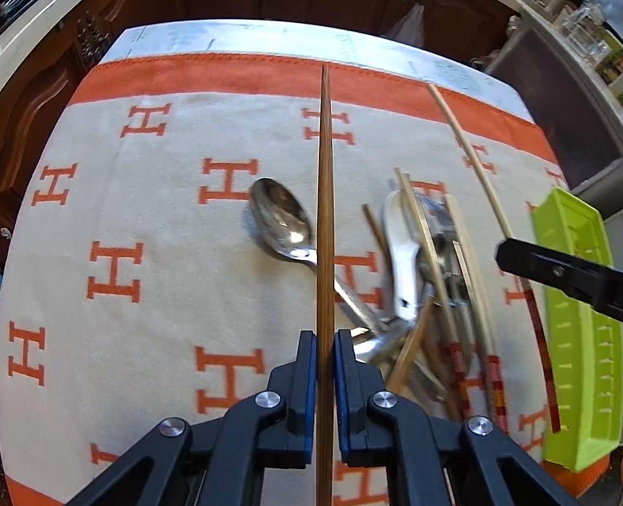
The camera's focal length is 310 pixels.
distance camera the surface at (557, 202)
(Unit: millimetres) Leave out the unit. 245
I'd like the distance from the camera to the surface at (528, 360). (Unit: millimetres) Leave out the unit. 223
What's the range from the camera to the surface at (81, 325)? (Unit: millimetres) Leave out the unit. 171
